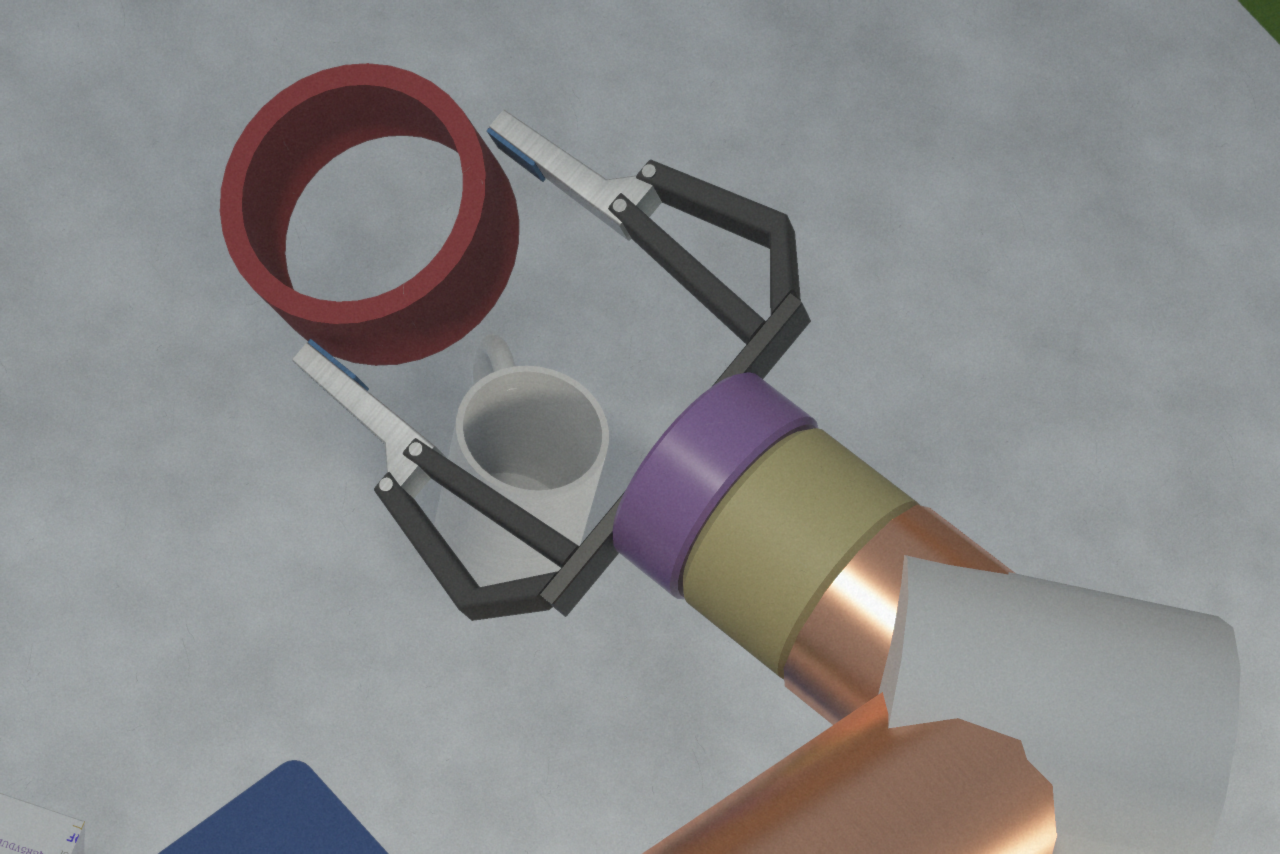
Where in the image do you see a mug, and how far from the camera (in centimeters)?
(523,451), 139.8 centimeters

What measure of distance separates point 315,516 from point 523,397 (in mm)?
111

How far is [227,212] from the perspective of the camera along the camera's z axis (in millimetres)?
1040

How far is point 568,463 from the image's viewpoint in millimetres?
1387

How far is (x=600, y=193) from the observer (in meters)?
1.03

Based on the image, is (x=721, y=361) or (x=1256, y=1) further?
(x=1256, y=1)

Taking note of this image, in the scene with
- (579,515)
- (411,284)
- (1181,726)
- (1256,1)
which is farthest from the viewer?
(1256,1)

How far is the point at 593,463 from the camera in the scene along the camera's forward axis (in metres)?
1.35

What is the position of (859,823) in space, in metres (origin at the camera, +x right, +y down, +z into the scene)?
(0.062, 0.113, 0.886)

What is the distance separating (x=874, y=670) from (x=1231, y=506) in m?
0.57

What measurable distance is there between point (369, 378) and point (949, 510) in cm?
27.5

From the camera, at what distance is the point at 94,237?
1451 mm

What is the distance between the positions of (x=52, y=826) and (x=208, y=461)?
239 mm

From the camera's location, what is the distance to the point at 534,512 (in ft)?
4.34

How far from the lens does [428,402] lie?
1.43 m

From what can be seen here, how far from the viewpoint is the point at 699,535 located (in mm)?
974

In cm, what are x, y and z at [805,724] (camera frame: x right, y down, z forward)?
(7.3, 13.1, 137.3)

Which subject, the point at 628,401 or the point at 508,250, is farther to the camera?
the point at 628,401
